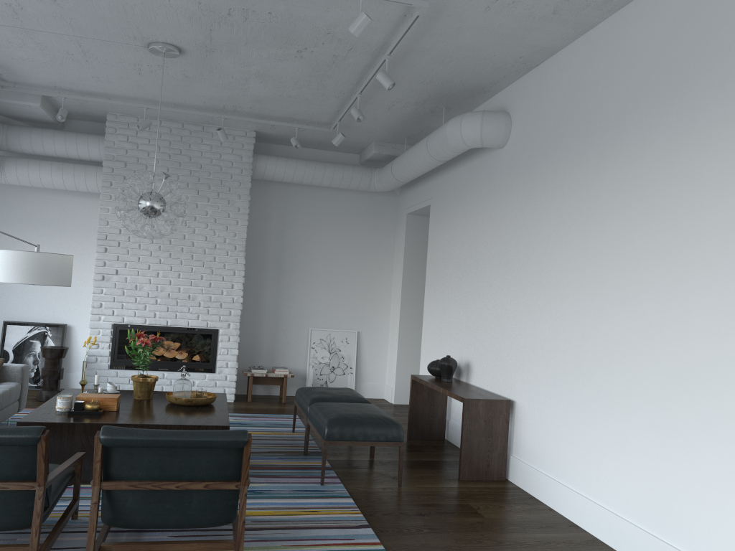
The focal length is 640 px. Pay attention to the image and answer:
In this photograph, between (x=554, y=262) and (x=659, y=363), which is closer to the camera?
(x=659, y=363)

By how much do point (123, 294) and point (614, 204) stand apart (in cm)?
545

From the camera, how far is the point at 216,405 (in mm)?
4976

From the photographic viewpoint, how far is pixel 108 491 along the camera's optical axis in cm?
278

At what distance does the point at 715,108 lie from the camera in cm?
313

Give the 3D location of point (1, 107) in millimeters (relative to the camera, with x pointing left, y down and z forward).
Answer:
(3918, -1792, 6806)

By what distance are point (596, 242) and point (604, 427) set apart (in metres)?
1.14

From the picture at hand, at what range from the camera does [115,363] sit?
716 centimetres

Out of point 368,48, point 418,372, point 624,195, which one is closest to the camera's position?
point 624,195

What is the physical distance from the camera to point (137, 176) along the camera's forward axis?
4950 mm

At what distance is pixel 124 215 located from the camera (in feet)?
16.0

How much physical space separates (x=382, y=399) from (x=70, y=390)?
4.19 m

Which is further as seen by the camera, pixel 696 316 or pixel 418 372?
pixel 418 372

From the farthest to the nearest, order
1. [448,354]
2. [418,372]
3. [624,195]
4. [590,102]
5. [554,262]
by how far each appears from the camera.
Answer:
[418,372] → [448,354] → [554,262] → [590,102] → [624,195]

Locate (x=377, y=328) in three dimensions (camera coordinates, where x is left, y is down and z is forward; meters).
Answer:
(-0.13, 0.70, 8.49)

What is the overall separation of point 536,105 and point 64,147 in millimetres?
5244

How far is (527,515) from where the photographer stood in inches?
161

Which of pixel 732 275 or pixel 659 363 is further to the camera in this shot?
pixel 659 363

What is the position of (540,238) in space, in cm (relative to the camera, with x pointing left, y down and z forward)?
(-128, -27, 473)

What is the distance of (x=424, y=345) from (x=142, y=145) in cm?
393

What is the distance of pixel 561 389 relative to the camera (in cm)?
429

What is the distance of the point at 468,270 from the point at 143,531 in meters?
3.69

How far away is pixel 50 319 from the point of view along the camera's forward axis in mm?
7560
